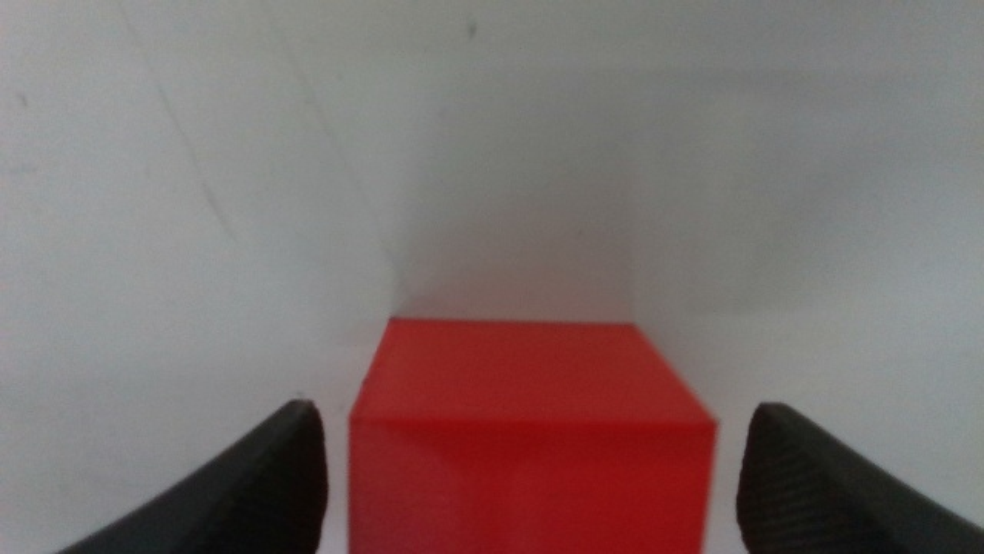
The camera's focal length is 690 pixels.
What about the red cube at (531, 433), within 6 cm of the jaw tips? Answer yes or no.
Yes
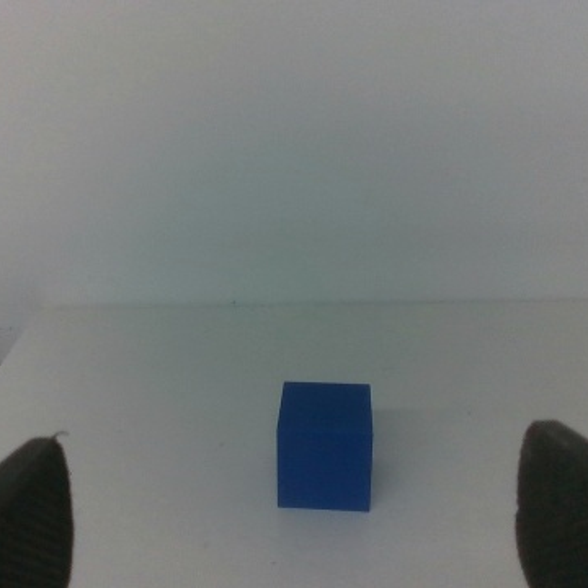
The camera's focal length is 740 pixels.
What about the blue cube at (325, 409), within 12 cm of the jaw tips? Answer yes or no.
No
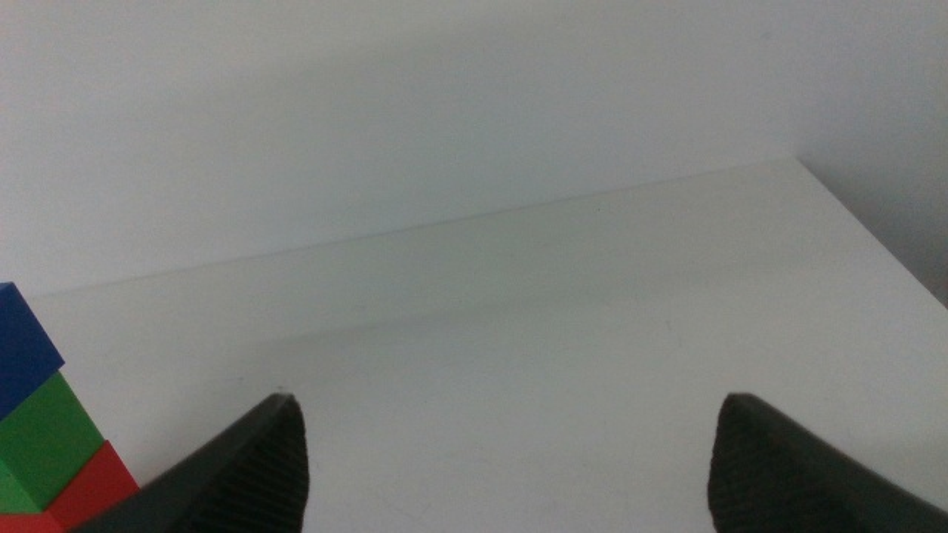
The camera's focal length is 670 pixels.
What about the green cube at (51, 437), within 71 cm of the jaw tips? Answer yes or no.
Yes
